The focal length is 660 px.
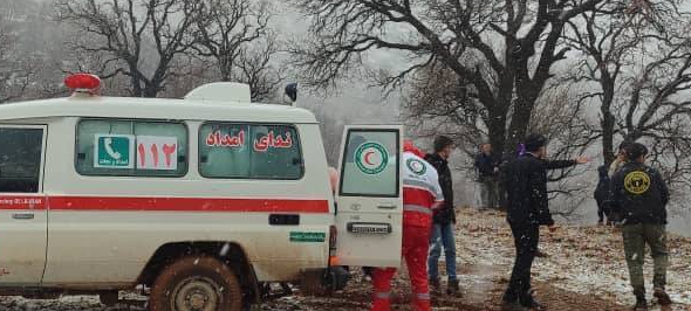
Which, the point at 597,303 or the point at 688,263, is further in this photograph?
the point at 688,263

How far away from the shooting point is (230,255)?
611cm

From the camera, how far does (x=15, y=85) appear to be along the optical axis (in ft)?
178

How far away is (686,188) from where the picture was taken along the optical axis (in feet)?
120

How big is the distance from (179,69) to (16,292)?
133ft

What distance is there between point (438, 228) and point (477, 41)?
16616 mm

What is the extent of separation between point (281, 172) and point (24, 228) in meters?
2.37

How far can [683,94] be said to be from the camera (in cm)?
3170

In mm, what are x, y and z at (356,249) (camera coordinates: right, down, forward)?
(93, 900, 6348)

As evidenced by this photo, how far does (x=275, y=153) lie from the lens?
611 cm

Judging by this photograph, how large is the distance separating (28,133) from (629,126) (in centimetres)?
2917

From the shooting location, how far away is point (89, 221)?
18.6 feet

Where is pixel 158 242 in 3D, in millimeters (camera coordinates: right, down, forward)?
(-1694, 791, 5817)

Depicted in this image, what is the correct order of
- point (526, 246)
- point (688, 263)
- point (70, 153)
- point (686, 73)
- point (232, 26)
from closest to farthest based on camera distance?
point (70, 153) < point (526, 246) < point (688, 263) < point (686, 73) < point (232, 26)

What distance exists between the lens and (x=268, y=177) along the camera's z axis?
605 cm

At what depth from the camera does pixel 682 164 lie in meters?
34.0

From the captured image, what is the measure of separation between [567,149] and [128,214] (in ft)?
96.6

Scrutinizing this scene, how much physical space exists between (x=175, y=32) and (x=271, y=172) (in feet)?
123

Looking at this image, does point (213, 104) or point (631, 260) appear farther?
point (631, 260)

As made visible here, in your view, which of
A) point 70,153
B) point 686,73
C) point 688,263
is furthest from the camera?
point 686,73

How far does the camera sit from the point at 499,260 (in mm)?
11956

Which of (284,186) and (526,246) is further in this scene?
(526,246)

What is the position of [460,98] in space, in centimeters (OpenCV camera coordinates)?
(446, -222, 2725)
